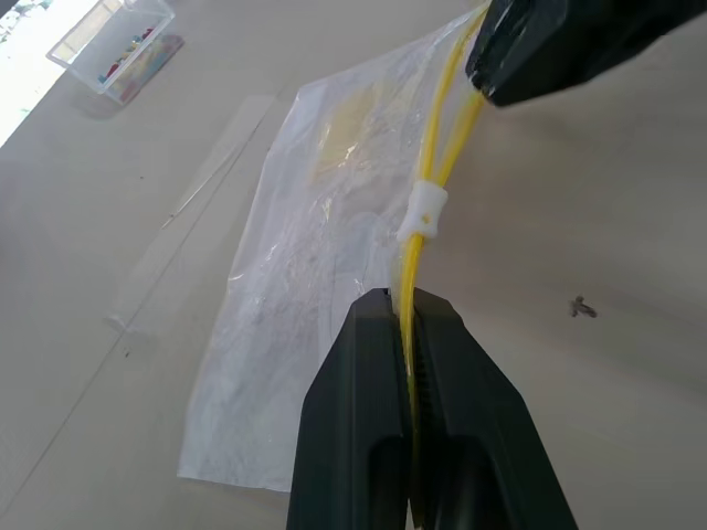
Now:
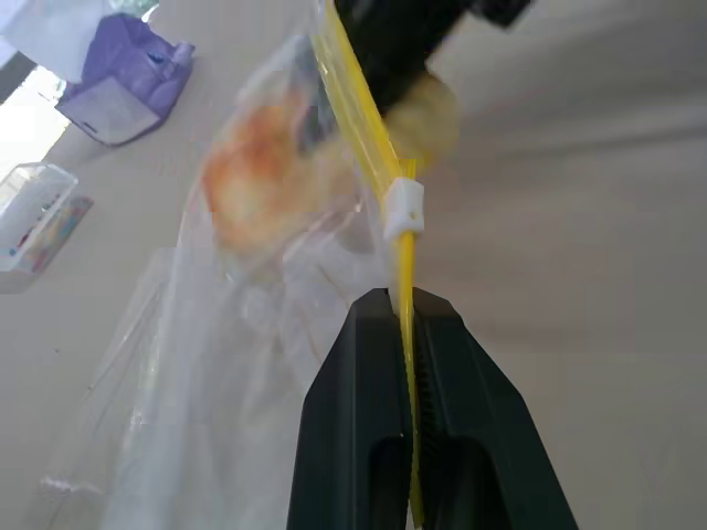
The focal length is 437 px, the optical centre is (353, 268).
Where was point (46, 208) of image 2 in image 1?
[138, 40]
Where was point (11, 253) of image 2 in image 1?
[100, 80]
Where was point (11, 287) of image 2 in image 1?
[97, 114]
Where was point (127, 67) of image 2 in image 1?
out of view
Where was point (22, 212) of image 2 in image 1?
[115, 39]
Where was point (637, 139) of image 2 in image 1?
out of view
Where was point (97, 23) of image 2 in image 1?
out of view
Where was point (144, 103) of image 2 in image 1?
out of view
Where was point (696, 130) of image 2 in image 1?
out of view
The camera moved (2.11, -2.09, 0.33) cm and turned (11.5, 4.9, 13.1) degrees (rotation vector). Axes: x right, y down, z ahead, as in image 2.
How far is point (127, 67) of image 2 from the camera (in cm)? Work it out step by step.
In image 1: out of view, so can't triangulate
Estimated depth: about 38.3 cm
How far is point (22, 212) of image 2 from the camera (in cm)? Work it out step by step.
In image 1: (115, 39)
Lens distortion: small
Corrected for the turn = (115, 39) rotated by (-11.5, -4.9, -13.1) degrees = (47, 193)
Disparity in x = 47 - 22 = 25 px
Pixels from centre = 47 - 353 = -306 px
Depth = (focal length * move right - pixels from centre * move ahead) / disparity = (437 * 2.11 - (-306) * 0.33) / 25 = (922.07 - (-100.98)) / 25 = 1023.05 / 25 = 40.9 cm
